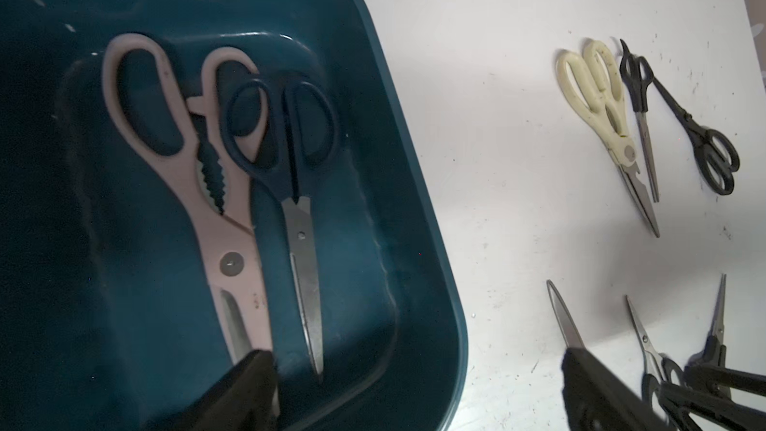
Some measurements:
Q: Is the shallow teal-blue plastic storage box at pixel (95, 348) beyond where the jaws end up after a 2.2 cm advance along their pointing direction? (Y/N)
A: Y
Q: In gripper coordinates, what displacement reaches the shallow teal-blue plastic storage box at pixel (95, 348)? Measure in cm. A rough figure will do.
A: Go 15 cm left, 4 cm down and 4 cm forward.
